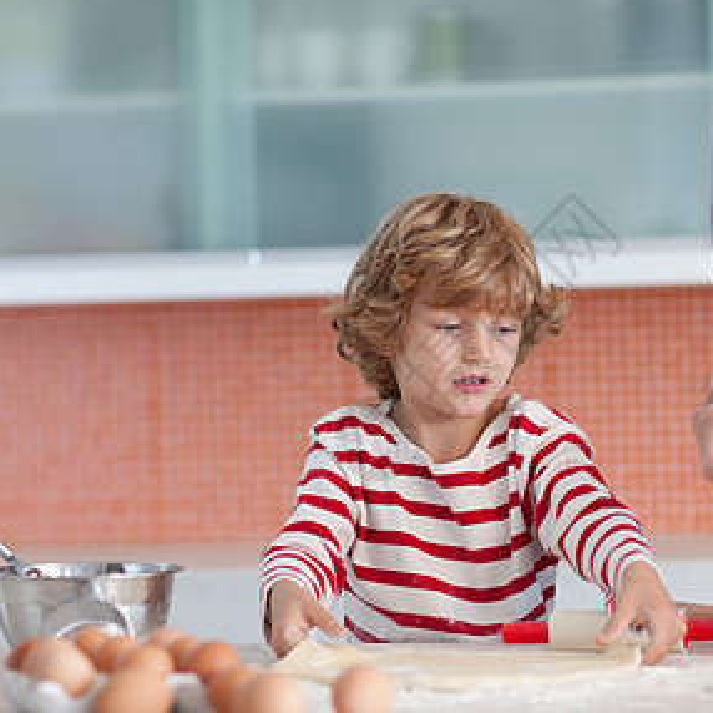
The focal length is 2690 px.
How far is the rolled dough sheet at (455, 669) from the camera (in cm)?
227.4
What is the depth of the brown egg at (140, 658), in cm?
209.1
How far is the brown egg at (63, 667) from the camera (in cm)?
205.5
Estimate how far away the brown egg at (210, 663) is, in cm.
211.8
